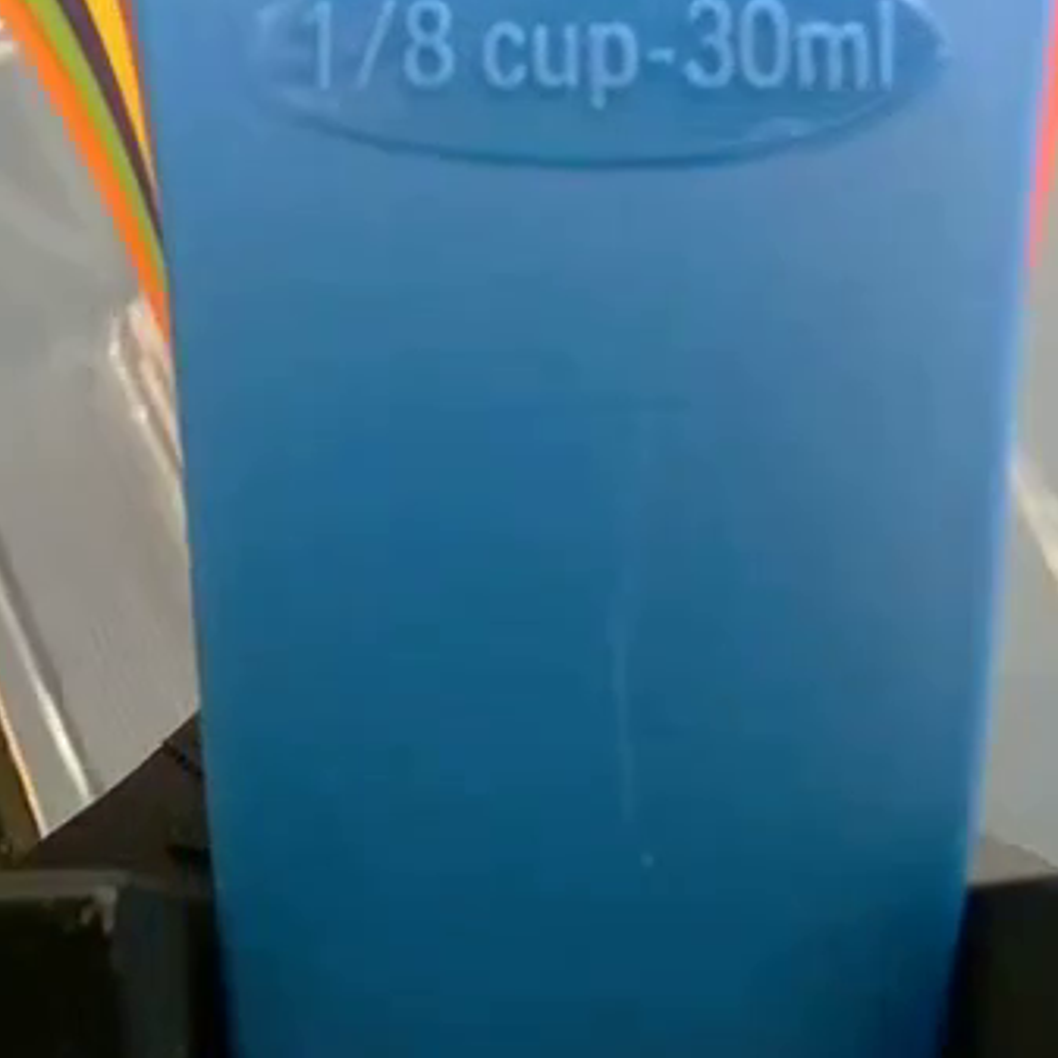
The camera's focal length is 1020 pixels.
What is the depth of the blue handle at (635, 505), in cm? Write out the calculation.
True size ≈ 4.3 cm
Endpoints: (189, 505), (1003, 505)
Apparent size = 1003 - 189 = 814 px
Depth = focal length · true size / apparent size = 1020 · 4.3 / 814 = 5.4 cm
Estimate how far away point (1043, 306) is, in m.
0.265
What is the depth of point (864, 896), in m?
0.055
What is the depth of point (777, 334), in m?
0.052
